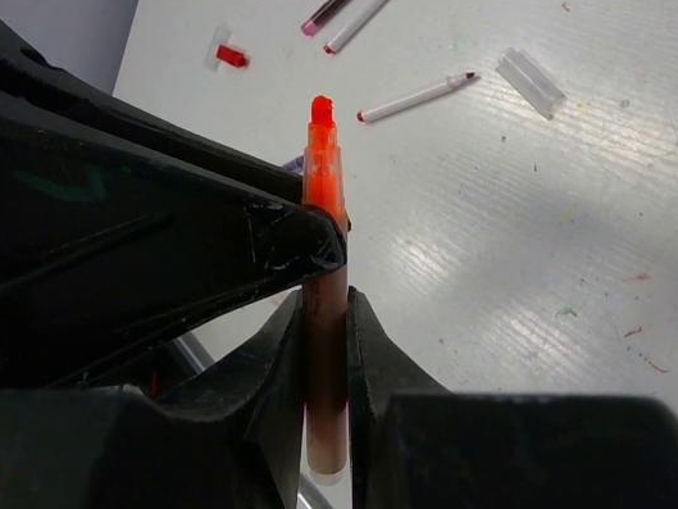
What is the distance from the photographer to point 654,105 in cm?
23.7

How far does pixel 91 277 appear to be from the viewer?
0.100 m

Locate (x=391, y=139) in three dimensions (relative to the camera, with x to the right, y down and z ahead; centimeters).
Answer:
(3.6, -7.8, 33.9)

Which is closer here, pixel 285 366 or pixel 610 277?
pixel 285 366

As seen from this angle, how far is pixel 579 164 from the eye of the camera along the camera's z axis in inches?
10.20

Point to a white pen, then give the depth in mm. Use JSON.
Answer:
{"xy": [419, 96], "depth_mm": 319}

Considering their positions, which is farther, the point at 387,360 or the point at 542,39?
the point at 542,39

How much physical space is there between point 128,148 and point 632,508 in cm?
9.6

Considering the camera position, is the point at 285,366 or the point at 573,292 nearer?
the point at 285,366

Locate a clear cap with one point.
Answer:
[528, 80]

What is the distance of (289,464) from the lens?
10.0cm

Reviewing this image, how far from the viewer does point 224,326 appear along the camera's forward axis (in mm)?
459

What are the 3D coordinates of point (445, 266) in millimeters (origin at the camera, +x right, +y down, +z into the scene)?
(66, 7, 311)

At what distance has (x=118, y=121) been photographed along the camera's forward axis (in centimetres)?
11.1

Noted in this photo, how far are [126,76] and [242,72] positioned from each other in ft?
0.758

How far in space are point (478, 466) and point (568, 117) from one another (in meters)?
0.273

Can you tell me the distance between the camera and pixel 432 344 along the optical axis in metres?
0.316

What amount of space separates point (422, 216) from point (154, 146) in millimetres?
230

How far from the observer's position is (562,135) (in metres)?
0.265
